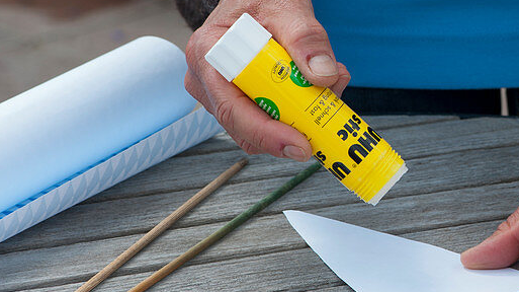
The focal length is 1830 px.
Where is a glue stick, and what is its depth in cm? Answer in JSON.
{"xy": [307, 108], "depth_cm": 97.6}
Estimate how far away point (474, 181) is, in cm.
111.9
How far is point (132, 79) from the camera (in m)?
1.119
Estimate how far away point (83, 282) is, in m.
1.003
